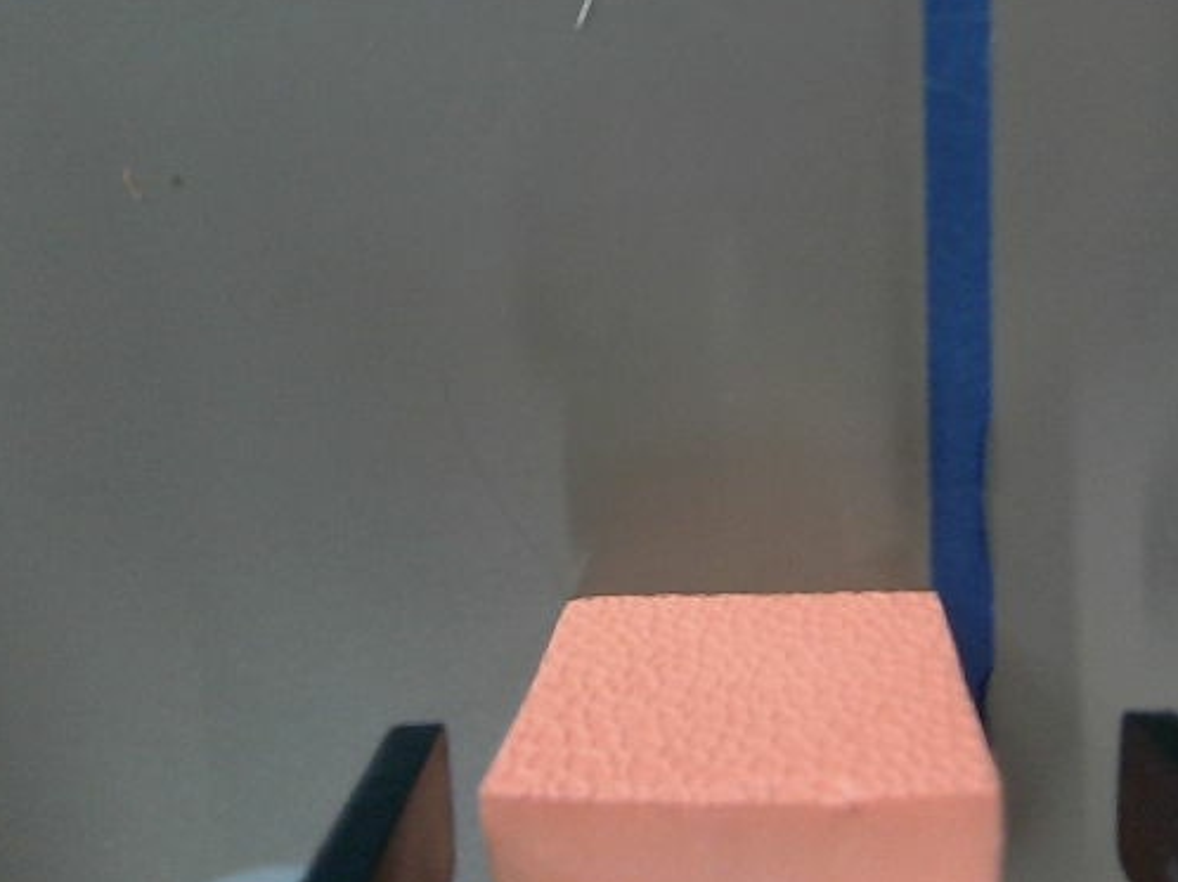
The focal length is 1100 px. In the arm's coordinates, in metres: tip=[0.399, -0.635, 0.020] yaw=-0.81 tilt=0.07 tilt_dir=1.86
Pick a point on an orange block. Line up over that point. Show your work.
Orange block: pixel (729, 753)
Where the gripper would land: (777, 744)
Error right in the image ≈ -0.005 m
Error up in the image ≈ 0.013 m
Image right, in the arm's axes = (cos(yaw), sin(yaw)) = (cos(-0.81), sin(-0.81)) = (0.689, -0.724)
Image up, in the arm's axes = (-sin(yaw), cos(yaw)) = (0.724, 0.689)
Move = error right · image right + error up · image up = -0.005 · (0.689, -0.724) + 0.013 · (0.724, 0.689) = (0.006, 0.013) m
Goal = tip + move = (0.399, -0.635) + (0.006, 0.013) = (0.405, -0.622) m
Length of the move = √(0.006² + 0.013²) = 0.014 m
Lined up before moving (within 0.02 m)? 0.014 < 0.02, so yes
